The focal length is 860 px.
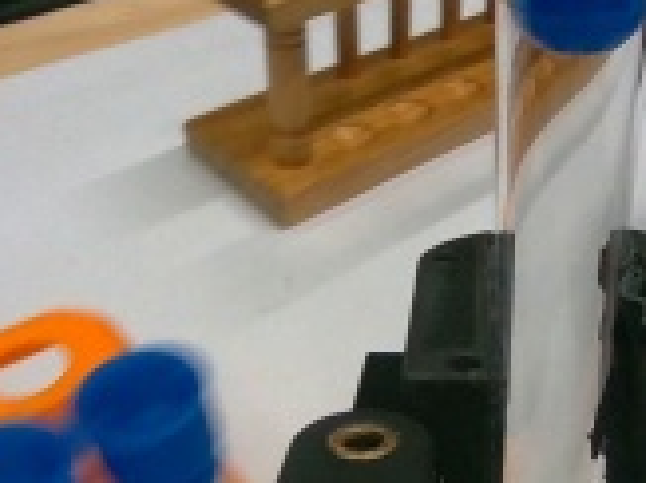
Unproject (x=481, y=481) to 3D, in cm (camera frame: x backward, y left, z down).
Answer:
(-7.8, -1.5, 2.2)

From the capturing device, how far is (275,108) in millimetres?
316

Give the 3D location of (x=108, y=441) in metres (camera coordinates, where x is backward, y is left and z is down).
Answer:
(-0.105, 0.024, 0.023)

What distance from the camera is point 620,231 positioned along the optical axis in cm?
7.3

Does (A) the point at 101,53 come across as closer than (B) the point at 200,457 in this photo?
No

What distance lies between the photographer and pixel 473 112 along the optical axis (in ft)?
1.18

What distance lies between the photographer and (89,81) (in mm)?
418

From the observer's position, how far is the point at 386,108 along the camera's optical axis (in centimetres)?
36.0

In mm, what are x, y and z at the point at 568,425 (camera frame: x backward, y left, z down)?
(-80, -24, 18)

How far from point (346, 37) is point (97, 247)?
0.437ft

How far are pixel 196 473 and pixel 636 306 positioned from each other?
2.36 inches

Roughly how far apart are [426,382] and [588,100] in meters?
0.03

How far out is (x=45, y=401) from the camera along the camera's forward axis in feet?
0.66

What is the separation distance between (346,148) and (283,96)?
0.128 feet

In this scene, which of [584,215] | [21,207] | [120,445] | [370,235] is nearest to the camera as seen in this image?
[584,215]

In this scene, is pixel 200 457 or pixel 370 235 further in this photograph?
pixel 370 235

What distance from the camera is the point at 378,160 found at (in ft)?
1.10

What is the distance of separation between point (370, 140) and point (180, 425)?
247mm

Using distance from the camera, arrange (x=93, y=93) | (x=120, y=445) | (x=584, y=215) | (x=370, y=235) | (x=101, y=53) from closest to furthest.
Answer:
(x=584, y=215) → (x=120, y=445) → (x=370, y=235) → (x=93, y=93) → (x=101, y=53)

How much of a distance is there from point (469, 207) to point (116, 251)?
0.13 meters

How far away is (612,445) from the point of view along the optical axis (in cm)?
8.6

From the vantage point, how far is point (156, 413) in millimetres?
108
